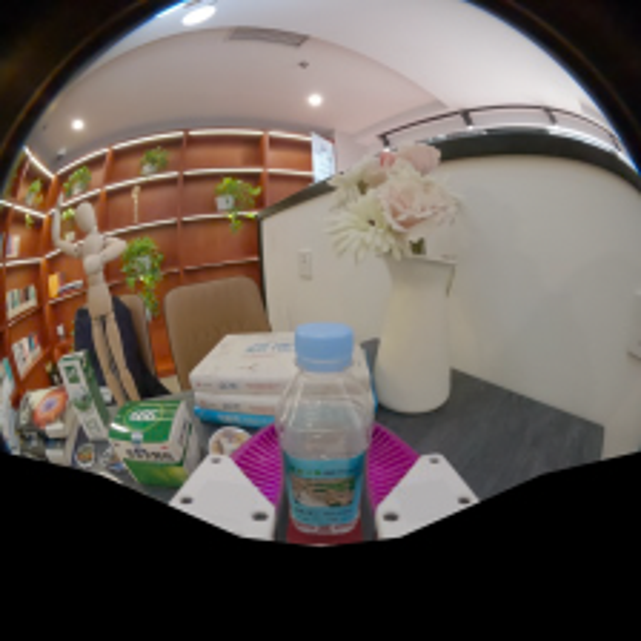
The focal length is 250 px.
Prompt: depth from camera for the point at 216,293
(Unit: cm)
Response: 86.7 cm.

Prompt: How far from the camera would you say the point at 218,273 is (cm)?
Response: 207.9 cm.

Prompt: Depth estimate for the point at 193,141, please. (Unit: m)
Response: 1.604 m.

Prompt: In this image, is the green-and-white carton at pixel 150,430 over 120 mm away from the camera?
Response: Yes.

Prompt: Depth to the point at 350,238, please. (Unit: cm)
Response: 24.6 cm.

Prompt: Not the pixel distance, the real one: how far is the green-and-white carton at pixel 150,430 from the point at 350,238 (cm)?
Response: 27.9 cm.

